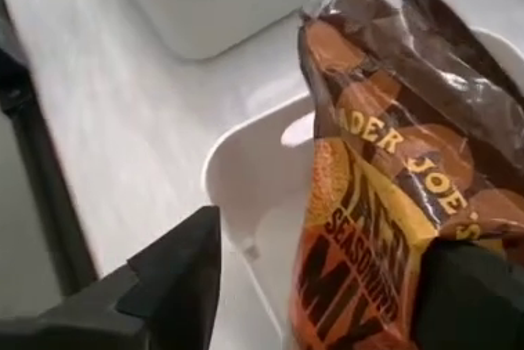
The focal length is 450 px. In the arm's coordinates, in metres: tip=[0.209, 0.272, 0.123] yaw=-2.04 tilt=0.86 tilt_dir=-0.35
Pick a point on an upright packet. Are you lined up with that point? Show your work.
Upright packet: at (369, 271)
Going straight down, the gripper lands at: (307, 225)
Error right in the picture ~ 0.013 m
Error up in the picture ~ -0.014 m
Picture right, in the arm's axes = (cos(yaw), sin(yaw)) = (cos(-2.04), sin(-2.04)) = (-0.452, -0.892)
Picture up, in the arm's axes = (-sin(yaw), cos(yaw)) = (0.892, -0.452)
Move = error right * picture right + error up * picture up = 0.013 * (-0.452, -0.892) + (-0.014) * (0.892, -0.452) = (-0.018, -0.005) m
Target = tip + move = (0.209, 0.272) + (-0.018, -0.005) = (0.191, 0.267) m
Distance to move = sqrt((-0.018)**2 + (-0.005)**2) = 0.019 m
Lined up (within 0.02 m)? 0.019 < 0.02, so yes
